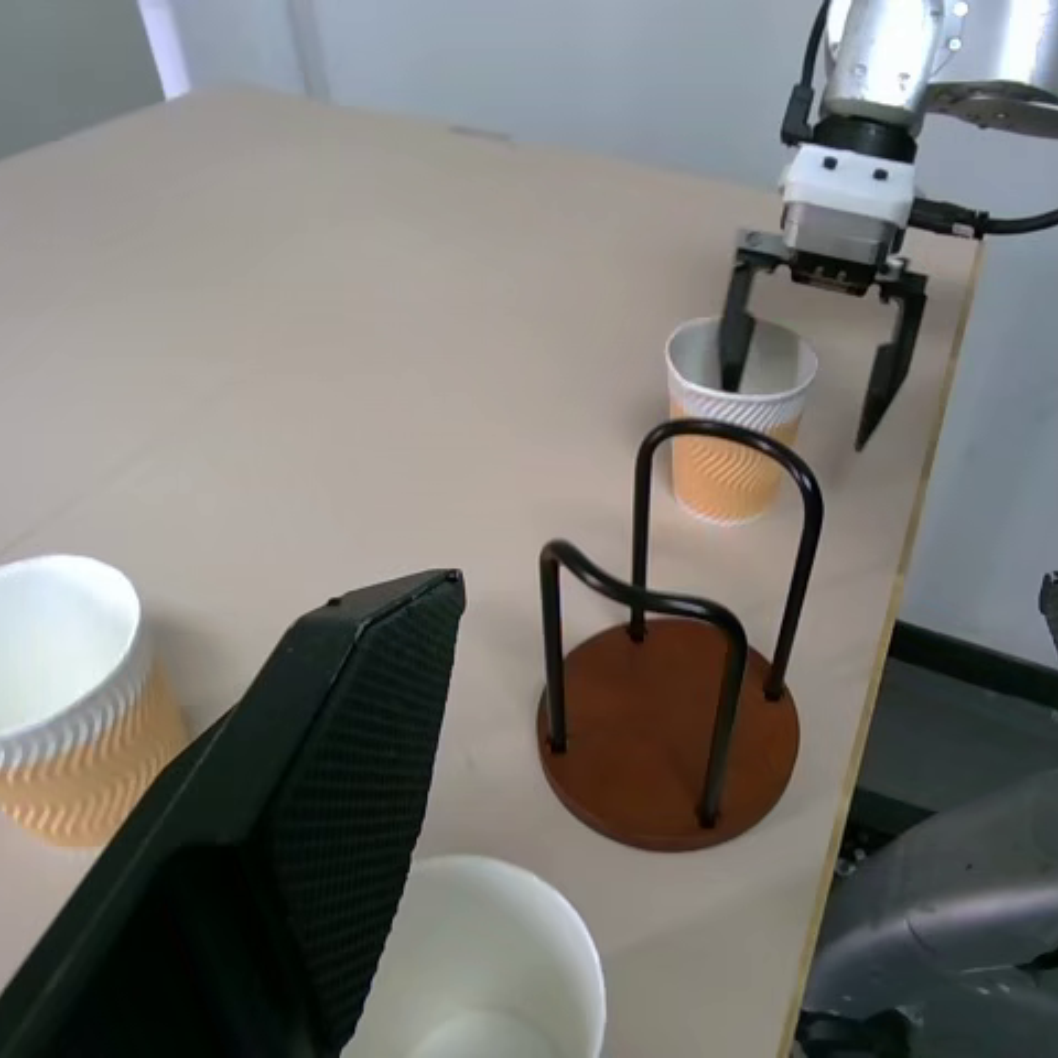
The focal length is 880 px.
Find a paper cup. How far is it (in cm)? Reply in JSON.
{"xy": [67, 721], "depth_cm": 24.8}
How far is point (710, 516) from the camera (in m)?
0.441
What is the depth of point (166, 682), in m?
0.285
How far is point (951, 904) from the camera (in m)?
0.468
